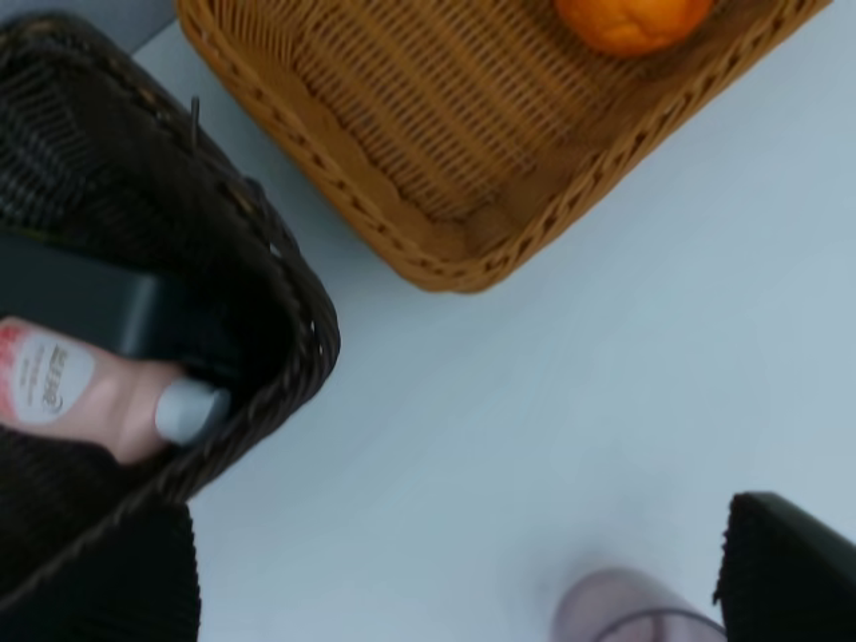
Q: How big is the sideways gap from the hand to the light tan basket seen at (462,127), and which way? [mm] Answer in JSON. Positive means right.
A: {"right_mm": 11}
Q: To get my fingers lined up with the dark basket seen at (111,170), which way and how far do I move sideways? [mm] Answer in JSON. Count right as positive.
A: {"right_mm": -154}
Q: Along the gripper's own up/down axis, how far is the light tan basket seen at (462,127) from the gripper's pointing line? [mm] Answer in JSON. Use signs: + is down.
A: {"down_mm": -10}
